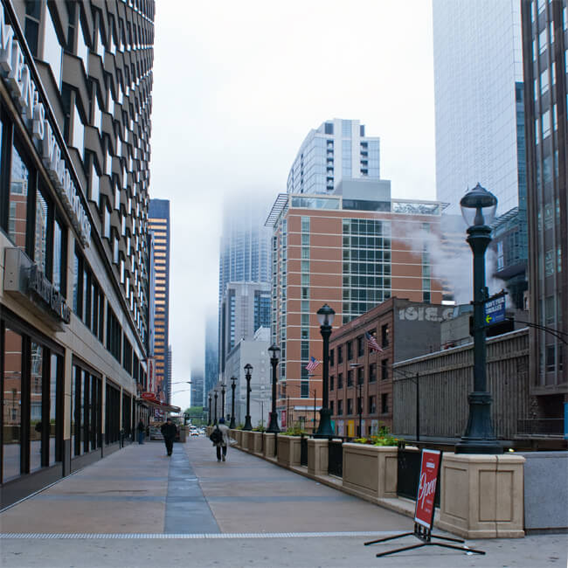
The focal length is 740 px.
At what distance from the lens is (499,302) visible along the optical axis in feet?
36.1

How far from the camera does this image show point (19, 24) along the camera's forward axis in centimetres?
1288

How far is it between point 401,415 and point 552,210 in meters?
24.1

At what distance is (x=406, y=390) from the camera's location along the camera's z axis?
66.9m

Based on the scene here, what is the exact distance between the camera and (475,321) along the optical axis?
11.6 metres

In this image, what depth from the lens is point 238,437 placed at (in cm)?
4681

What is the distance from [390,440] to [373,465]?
0.61m

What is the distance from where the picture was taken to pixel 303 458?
24.4m

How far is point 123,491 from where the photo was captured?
55.9 feet

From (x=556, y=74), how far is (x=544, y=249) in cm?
1251

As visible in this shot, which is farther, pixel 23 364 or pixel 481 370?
pixel 23 364

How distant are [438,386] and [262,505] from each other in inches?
1845

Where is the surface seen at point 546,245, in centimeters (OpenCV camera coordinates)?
(1890, -280, 5322)

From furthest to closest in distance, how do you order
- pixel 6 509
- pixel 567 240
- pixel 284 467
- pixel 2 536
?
1. pixel 567 240
2. pixel 284 467
3. pixel 6 509
4. pixel 2 536

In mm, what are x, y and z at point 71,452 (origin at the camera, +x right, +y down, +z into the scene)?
(-6267, 4954, 21781)

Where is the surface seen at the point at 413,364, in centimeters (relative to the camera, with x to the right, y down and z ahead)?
(1138, 709, 6488)

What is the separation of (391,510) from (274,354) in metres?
20.0

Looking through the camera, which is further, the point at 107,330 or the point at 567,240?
the point at 567,240

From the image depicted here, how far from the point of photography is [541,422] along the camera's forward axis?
4684 centimetres

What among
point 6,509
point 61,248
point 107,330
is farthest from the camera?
point 107,330

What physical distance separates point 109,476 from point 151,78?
53.8 metres

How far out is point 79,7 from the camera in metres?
23.3

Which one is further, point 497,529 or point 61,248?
point 61,248
